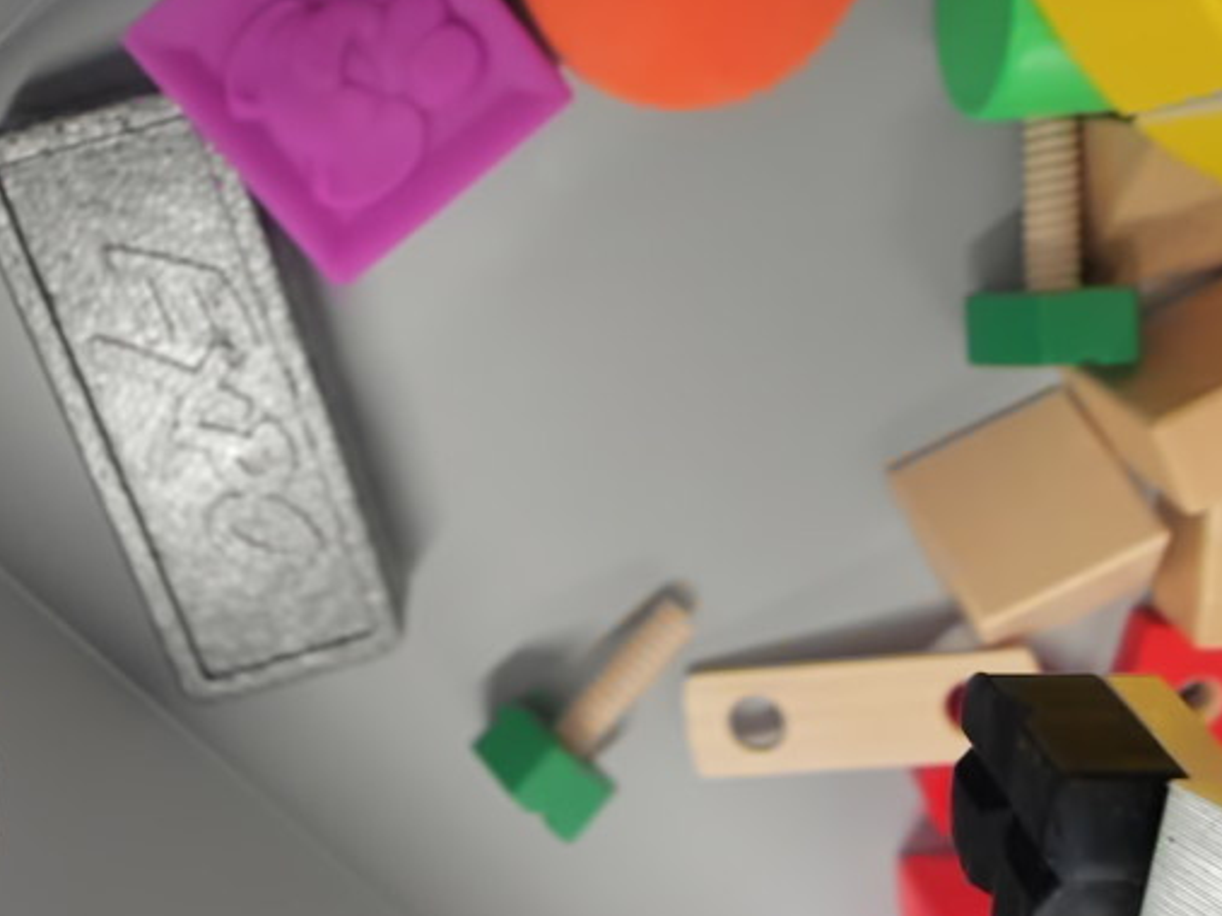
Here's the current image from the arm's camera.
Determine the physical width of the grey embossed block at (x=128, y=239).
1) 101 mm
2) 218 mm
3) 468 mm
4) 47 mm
4
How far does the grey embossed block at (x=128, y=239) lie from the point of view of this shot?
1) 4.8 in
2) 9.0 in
2
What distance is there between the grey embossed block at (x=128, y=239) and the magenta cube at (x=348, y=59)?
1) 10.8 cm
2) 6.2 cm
2
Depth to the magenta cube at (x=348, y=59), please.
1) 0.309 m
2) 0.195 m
2
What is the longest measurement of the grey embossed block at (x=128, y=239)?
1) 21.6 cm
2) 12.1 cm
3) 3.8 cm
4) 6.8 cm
2
